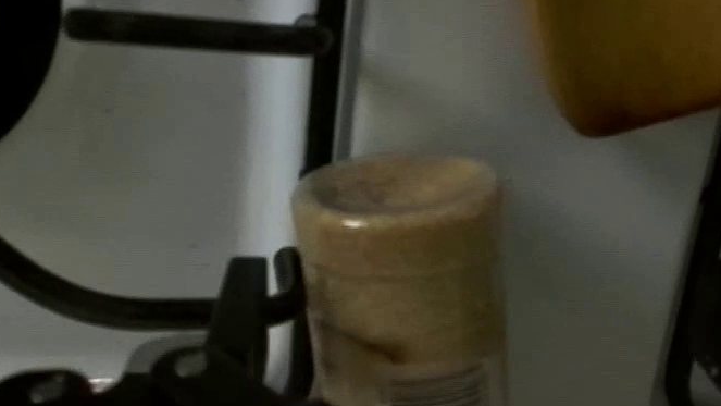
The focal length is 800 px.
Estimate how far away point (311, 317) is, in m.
0.170
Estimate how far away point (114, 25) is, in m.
0.144
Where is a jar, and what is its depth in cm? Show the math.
Pixel: (400, 284)
Edges: (307, 314), (504, 307)
Span in the image = √((504 − 307)² + (314 − 307)²) = 197 px
Real span ≈ 4.1 cm
Depth = focal length × real span ÷ span in the image = 800 × 4.1 ÷ 197 = 16.6 cm
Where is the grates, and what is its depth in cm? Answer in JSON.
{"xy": [193, 32], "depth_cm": 14.8}
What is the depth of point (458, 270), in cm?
15.4
